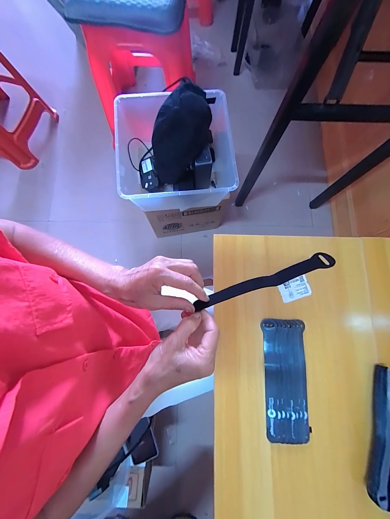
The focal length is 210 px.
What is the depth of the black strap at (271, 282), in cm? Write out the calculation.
Edges: (194, 306), (331, 257)
Actual size ≈ 19.9 cm
Apparent size = √((331 - 194)² + (306 - 257)²) = 145 px
Distance from the camera = focal length × actual size / apparent size = 210 × 19.9 / 145 = 28.8 cm
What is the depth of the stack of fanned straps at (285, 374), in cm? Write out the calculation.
Edges: (282, 319), (289, 444)
Actual size ≈ 22.3 cm
Apparent size = √((289 - 282)² + (444 - 319)²) = 125 px
Distance from the camera = focal length × actual size / apparent size = 210 × 22.3 / 125 = 37.5 cm
